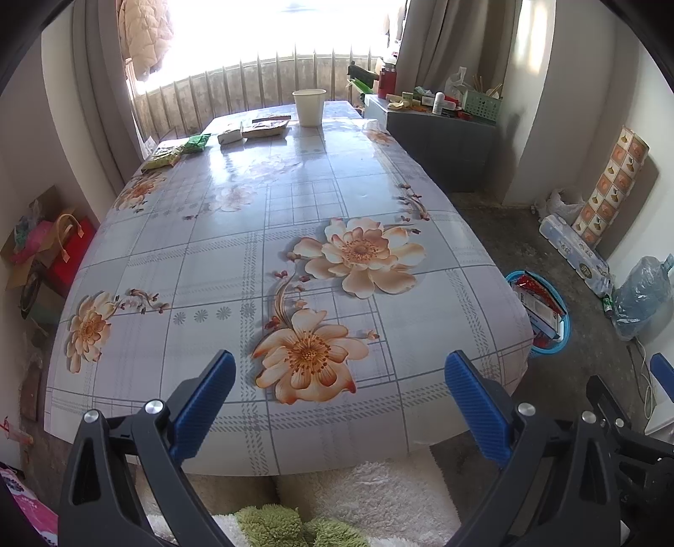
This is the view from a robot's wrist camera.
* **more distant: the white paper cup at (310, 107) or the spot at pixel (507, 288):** white paper cup at (310, 107)
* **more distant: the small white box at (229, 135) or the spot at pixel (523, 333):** small white box at (229, 135)
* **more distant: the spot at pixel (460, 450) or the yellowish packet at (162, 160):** spot at pixel (460, 450)
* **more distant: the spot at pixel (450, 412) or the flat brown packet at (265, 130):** flat brown packet at (265, 130)
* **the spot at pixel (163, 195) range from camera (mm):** 360
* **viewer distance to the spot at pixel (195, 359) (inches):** 7.6
